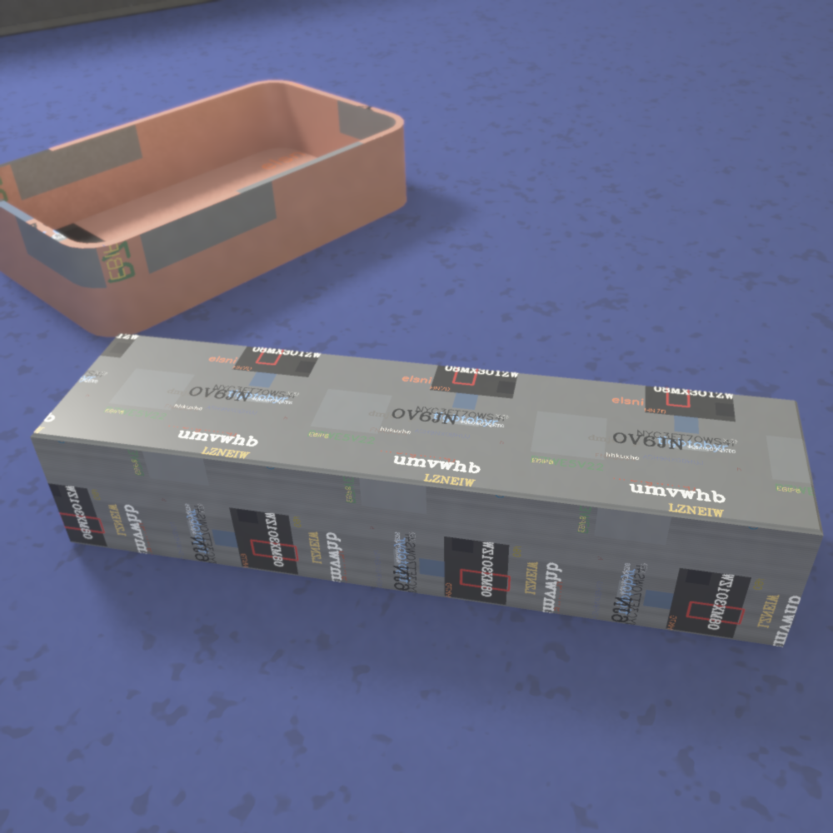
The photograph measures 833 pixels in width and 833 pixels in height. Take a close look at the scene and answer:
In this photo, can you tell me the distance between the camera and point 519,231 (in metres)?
0.363

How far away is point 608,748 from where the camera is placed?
0.181 m

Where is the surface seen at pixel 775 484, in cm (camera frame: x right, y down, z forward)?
(7.6, 1.4, 18.8)

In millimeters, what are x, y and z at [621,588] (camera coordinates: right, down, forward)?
(46, 38, 198)

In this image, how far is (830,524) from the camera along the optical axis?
22.9cm

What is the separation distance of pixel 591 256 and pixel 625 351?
0.066m

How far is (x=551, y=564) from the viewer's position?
0.650ft

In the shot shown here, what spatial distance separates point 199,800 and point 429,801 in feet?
0.149

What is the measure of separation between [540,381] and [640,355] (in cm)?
8.5

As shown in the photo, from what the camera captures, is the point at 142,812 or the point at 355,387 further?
the point at 355,387

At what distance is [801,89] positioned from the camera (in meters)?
0.487

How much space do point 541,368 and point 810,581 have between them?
0.350 ft

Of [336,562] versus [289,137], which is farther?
[289,137]

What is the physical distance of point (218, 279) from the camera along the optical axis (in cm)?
32.7

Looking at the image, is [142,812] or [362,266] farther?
[362,266]

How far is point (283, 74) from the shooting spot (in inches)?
20.98

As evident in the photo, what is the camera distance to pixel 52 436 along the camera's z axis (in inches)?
8.17
